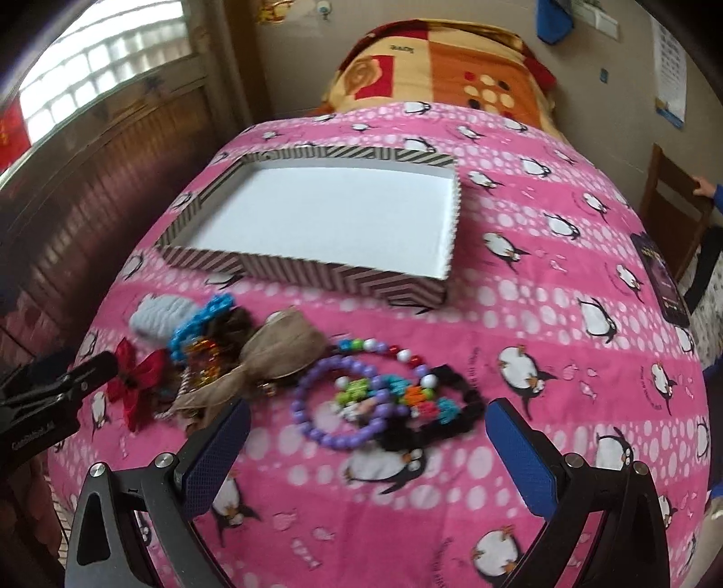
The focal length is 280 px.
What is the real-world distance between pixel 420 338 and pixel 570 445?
0.148 meters

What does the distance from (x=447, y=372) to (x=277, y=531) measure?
0.159 m

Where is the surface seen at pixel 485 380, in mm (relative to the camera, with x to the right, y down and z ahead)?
(88, 43, 186)

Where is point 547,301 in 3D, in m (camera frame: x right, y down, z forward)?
(0.171, -0.018, 0.219)

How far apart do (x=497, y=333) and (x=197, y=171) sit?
747 millimetres

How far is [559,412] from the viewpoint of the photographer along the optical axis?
6.45 inches

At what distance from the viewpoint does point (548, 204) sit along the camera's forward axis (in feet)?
0.976

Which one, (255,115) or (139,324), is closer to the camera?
(139,324)

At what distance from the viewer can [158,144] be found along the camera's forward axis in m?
0.394

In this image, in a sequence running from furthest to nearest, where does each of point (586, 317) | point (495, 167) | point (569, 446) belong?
point (495, 167)
point (586, 317)
point (569, 446)

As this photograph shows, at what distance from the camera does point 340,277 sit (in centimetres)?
21.7

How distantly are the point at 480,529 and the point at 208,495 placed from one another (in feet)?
0.521

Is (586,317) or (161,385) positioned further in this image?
(586,317)

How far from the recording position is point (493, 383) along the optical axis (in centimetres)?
18.4

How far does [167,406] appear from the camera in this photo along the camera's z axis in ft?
0.617

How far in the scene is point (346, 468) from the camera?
16.1 cm

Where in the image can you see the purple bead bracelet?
(316, 407)

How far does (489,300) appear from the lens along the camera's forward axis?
22.4 cm
